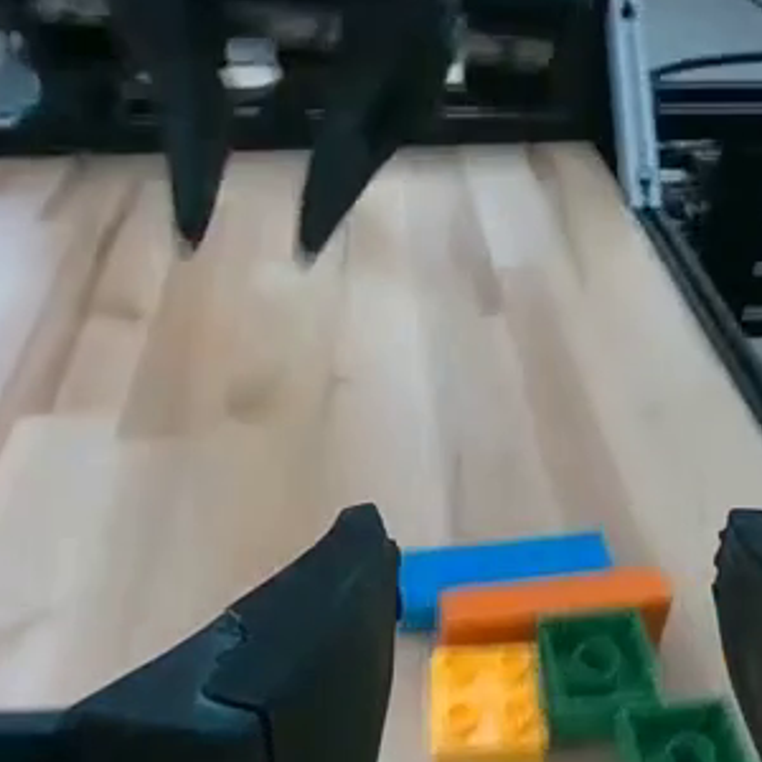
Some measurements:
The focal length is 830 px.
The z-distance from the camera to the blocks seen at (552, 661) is 24.3 centimeters.
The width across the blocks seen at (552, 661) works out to 3.4 centimeters.
